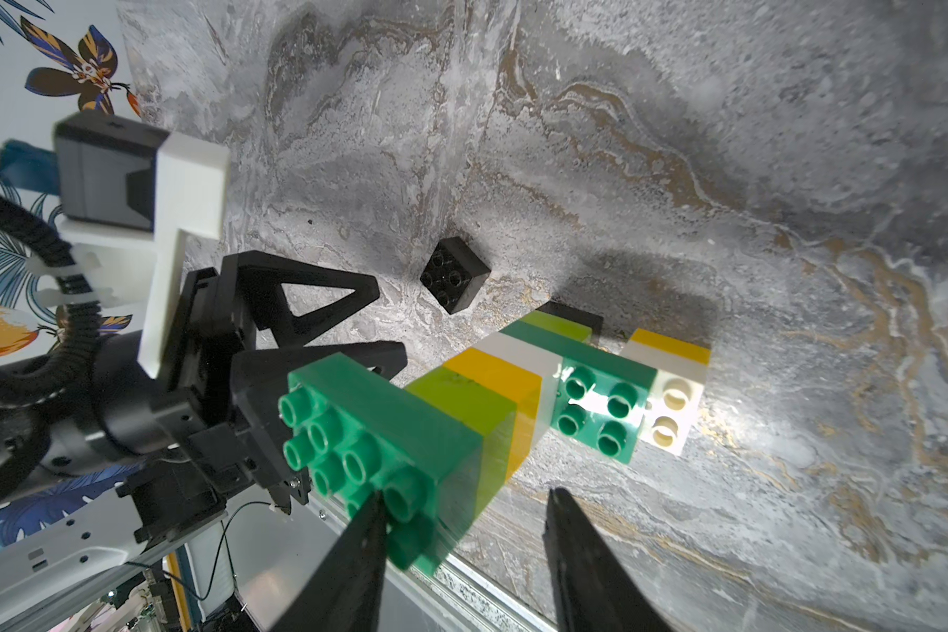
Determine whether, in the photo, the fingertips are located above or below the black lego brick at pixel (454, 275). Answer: Below.
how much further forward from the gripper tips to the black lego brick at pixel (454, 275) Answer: 135 millimeters.
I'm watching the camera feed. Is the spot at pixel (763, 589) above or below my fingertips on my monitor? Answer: Below.
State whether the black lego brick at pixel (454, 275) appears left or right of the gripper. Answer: Left.
